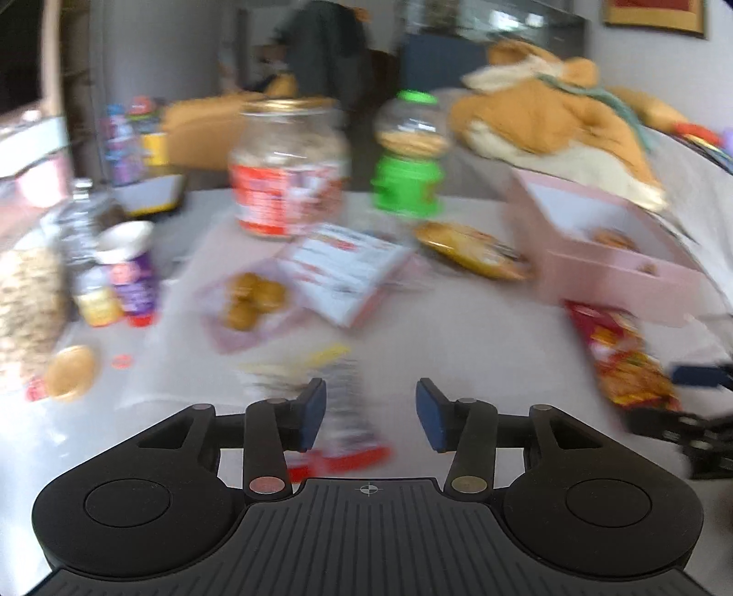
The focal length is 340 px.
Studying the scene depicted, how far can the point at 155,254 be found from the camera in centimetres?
53.8

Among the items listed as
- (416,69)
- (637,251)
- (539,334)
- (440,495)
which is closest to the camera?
(440,495)

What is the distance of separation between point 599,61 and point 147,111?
3.457 meters

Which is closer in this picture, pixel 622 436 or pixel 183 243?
pixel 622 436

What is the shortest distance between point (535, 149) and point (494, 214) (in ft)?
2.091

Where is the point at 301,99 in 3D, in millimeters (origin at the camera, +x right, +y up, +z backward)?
(-63, 191, -278)

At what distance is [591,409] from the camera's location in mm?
185

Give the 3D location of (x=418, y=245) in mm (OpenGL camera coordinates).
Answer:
(44, 49, -292)

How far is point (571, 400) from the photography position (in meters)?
0.191

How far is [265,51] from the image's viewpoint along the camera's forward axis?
3.785m

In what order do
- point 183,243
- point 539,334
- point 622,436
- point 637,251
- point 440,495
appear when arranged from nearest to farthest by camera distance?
point 440,495
point 622,436
point 539,334
point 637,251
point 183,243

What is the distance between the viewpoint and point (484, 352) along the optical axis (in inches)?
8.88

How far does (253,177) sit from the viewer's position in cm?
29.4

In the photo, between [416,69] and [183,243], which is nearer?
[183,243]

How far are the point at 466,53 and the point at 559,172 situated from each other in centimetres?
86.4

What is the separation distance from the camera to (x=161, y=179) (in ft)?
2.464

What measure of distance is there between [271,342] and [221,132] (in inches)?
52.97

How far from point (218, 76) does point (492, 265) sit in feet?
13.321

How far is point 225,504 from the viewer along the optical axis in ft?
0.169

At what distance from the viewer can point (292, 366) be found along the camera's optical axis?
209mm

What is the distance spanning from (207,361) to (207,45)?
468.4cm

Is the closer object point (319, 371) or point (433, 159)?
point (319, 371)

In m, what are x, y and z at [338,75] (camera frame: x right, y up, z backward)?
(-0.116, 0.880, -1.115)
